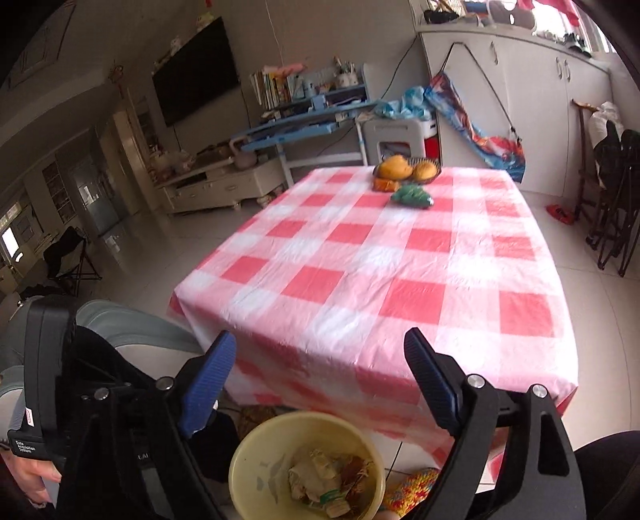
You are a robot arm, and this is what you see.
Kindly provide the distance between the spot at [351, 273] and the spot at [190, 222]. (Unit: cm) Reply in plain English.
Answer:
Straight-line distance, the spot at [351, 273] to the spot at [190, 222]: 221.2 centimetres.
What's the camera's distance to the spot at [158, 218], in cm? Answer in a sentence.
Answer:
From where the picture was taken, the spot at [158, 218] is about 265.3 centimetres away.
I want to know how far the spot at [509, 226] is from the spot at [308, 283]. (Unit: cm) Answer in a sentence.
Answer:
The direct distance between the spot at [509, 226] and the spot at [308, 283] works out to 28.6 centimetres.
Could you tell me how far apart the spot at [158, 218] and the spot at [458, 328] really are, in cm? Answer in a sentence.
Answer:
The direct distance between the spot at [158, 218] and the spot at [458, 328] works out to 339.0 centimetres.
distance from camera to the spot at [190, 222], in cm? Answer in a sentence.
Answer:
The camera sees the spot at [190, 222] at a depth of 205.0 centimetres.
Determine whether the spot at [207, 139] is positioned at a distance of less than 120 centimetres from the camera. Return a boolean.
Answer:
False
The spot at [458, 328] closer than the spot at [308, 283]? Return a boolean.
Answer:
True
What's the distance from my viewpoint to the spot at [509, 226], in cm? Answer in a sentence.
Answer:
The spot at [509, 226] is at a depth of 26.2 centimetres.
